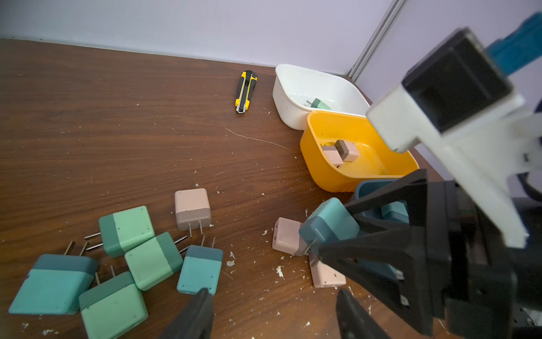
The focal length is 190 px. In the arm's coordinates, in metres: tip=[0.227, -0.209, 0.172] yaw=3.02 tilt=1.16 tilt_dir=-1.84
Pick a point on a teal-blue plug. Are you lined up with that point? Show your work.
Teal-blue plug: pixel (201, 270)
Going straight down, the gripper lands at: (224, 321)
Offset right in the image: about -0.036 m
Offset up in the image: about 0.041 m
Image right, in the arm's axes = (cos(yaw), sin(yaw)) = (cos(3.02), sin(3.02)) = (-0.993, 0.121)
Image up, in the arm's axes = (-sin(yaw), cos(yaw)) = (-0.121, -0.993)
Move = offset right * image right + offset up * image up = -0.036 * (-0.993, 0.121) + 0.041 * (-0.121, -0.993) = (0.031, -0.045) m
New position = tip + move = (0.227, -0.209) + (0.031, -0.045) = (0.258, -0.254) m
Distance to move = sqrt(0.031^2 + (-0.045)^2) = 0.055 m
Lined up (within 0.02 m)? 0.055 >= 0.02, so no
